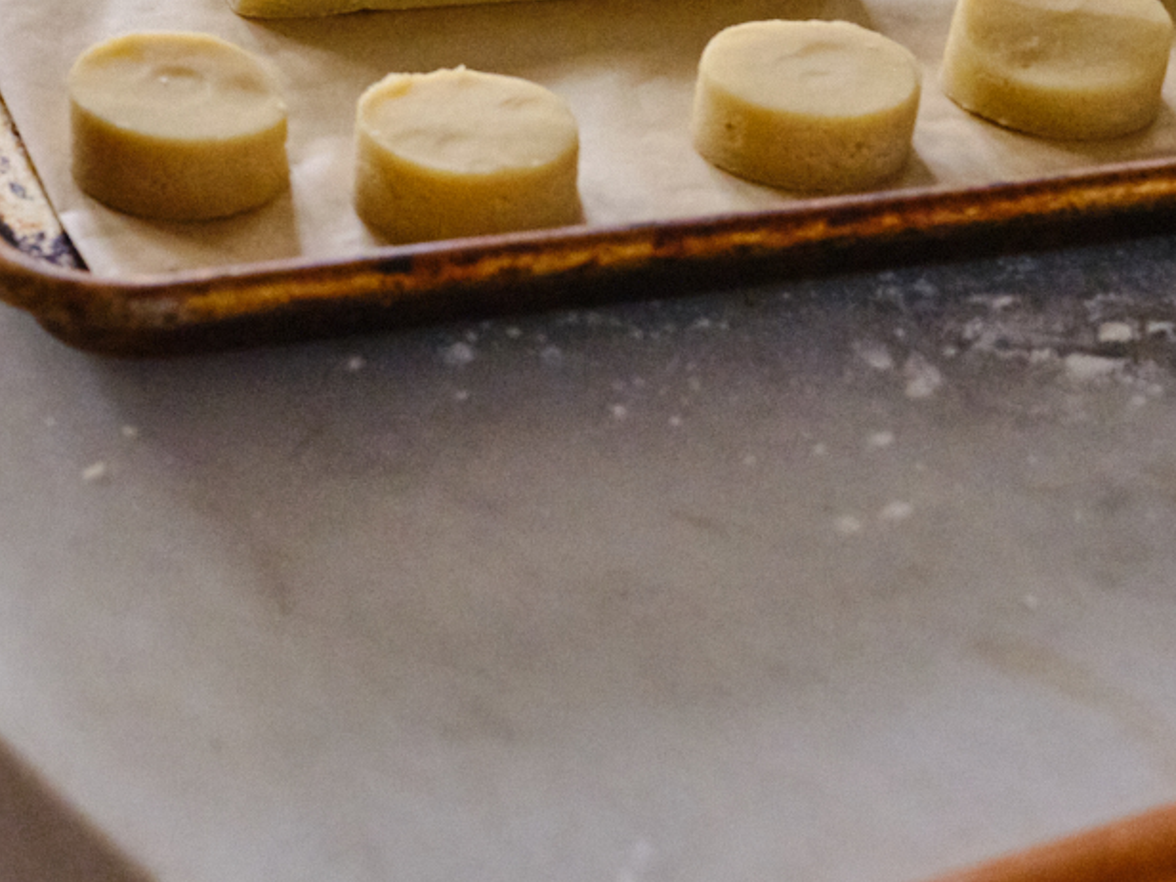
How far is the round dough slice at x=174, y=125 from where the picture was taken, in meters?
about 0.834 meters
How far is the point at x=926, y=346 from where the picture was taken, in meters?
about 0.827 meters
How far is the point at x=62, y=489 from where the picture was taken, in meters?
about 0.790 meters
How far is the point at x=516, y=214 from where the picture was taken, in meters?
about 0.826 meters
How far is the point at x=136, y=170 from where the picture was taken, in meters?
about 0.835 meters
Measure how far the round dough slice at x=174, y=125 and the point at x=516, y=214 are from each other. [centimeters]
about 6.5 centimeters
